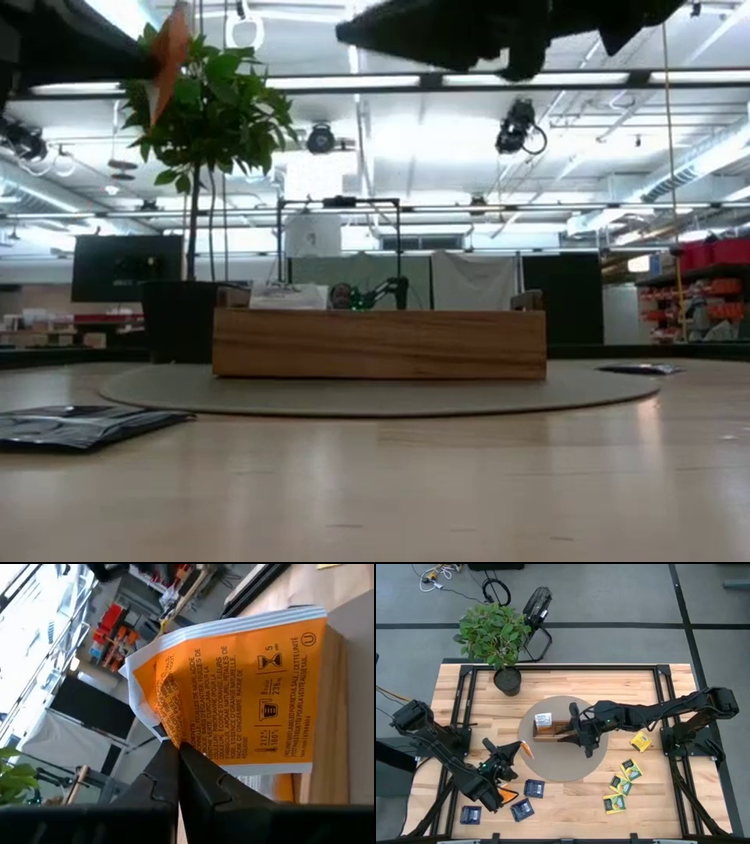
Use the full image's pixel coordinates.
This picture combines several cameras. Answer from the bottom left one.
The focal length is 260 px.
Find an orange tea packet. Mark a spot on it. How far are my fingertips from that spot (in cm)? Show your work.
Where the fingertips would meet: pixel (177, 755), depth: about 11.0 cm
Orange tea packet: pixel (239, 676), depth: about 9.3 cm
Ahead = object depth - fingertip depth = 9.3 - 11.0 = -1.7 cm
Right of the fingertips: about 2.1 cm
Down from the fingertips: about -3.1 cm
Straight-line distance = sqrt(ahead^2 + right^2 + down^2) = sqrt((-1.7)^2 + 2.1^2 + (-3.1)^2) = 4.1 cm
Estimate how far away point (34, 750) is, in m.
4.322
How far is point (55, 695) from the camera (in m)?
4.622
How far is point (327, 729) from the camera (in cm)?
25.3
